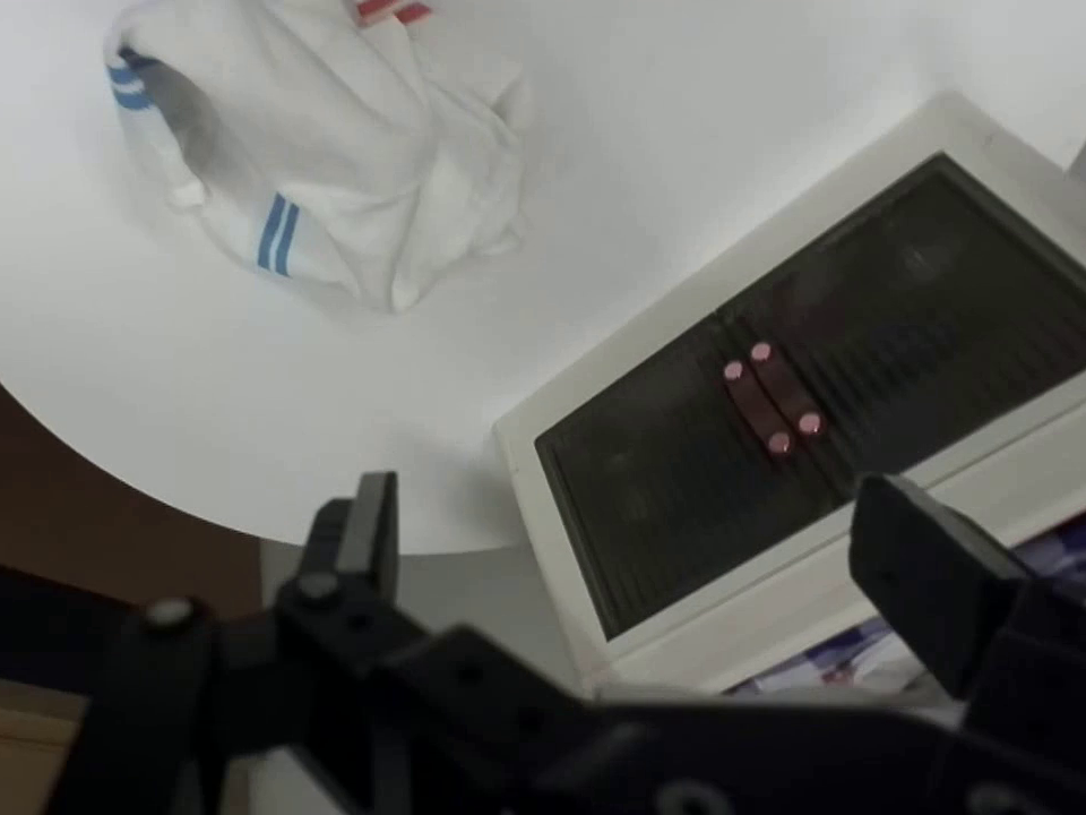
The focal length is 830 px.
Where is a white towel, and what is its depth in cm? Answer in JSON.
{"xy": [321, 120], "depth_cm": 43.8}
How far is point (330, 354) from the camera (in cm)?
71.5
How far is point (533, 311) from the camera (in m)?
0.718
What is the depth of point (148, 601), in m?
1.271
